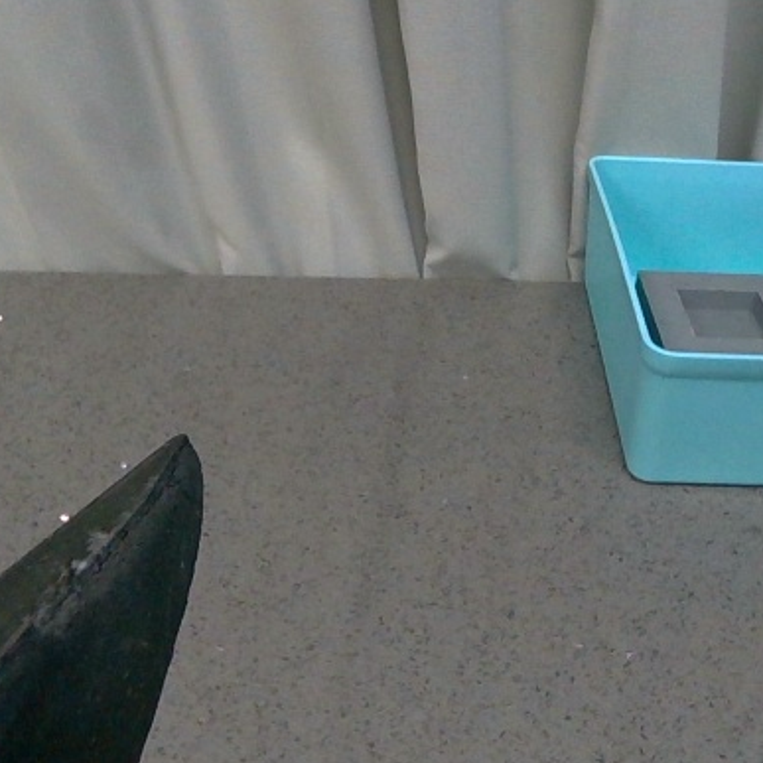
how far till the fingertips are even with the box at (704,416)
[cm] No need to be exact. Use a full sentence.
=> The axial distance from the jaws to the box at (704,416) is 25 cm.
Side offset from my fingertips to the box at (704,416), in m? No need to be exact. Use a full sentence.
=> The lateral move that lines the hand up with the box at (704,416) is 0.13 m right.
